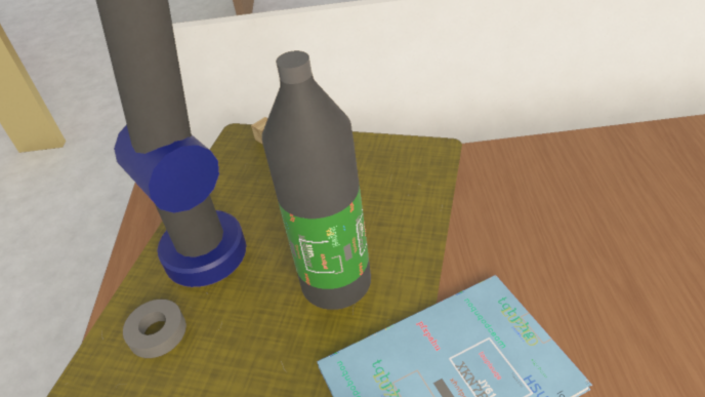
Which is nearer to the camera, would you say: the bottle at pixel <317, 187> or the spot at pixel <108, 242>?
the bottle at pixel <317, 187>
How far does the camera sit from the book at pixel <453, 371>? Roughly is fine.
594mm
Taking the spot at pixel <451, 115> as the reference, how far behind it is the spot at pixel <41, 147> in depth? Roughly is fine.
1222mm
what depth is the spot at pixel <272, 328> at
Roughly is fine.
668mm
